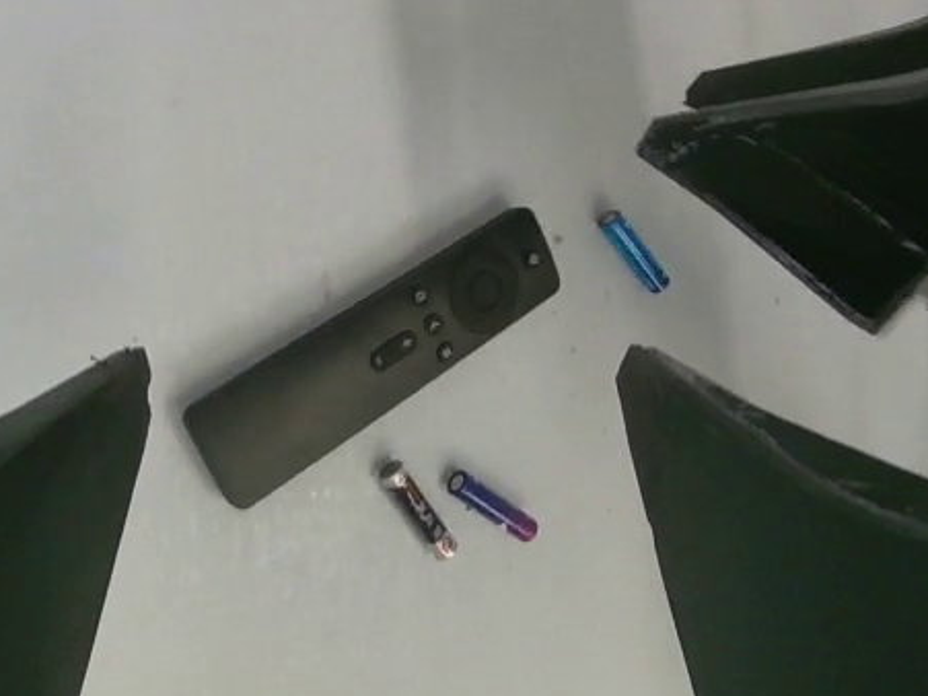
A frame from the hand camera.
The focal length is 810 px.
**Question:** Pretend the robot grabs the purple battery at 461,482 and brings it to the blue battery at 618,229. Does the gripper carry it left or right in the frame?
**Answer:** right

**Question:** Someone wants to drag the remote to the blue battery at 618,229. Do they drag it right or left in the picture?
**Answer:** right

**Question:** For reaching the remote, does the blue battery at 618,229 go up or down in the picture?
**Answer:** down

